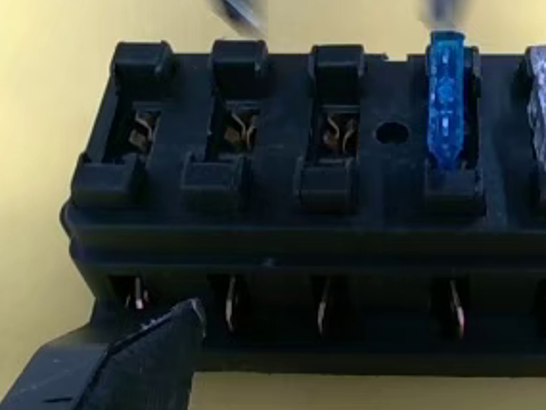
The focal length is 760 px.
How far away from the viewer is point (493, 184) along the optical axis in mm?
102

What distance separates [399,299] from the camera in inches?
4.29

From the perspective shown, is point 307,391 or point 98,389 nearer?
point 98,389

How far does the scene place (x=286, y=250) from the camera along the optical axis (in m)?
0.10

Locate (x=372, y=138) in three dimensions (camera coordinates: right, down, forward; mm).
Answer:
(15, -10, 110)

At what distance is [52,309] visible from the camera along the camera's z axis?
0.13m

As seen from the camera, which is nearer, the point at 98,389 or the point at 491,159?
the point at 98,389

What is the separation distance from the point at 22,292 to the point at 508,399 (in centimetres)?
8.3

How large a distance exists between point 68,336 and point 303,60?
60 millimetres

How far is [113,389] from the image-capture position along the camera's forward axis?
74 mm

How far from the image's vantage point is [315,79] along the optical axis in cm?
11.5

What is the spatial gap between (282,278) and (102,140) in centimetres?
3.3

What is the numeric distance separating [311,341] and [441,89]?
0.04 meters

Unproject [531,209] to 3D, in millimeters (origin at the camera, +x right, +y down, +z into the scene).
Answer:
(35, 0, 98)

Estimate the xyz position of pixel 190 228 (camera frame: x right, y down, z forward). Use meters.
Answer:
(-0.011, 0.003, 0.105)

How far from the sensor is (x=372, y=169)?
4.19 inches

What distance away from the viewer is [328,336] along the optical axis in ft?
0.36

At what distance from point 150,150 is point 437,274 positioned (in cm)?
4.8

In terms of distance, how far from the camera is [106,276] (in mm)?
112

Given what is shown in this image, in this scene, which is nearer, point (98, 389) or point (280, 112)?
point (98, 389)
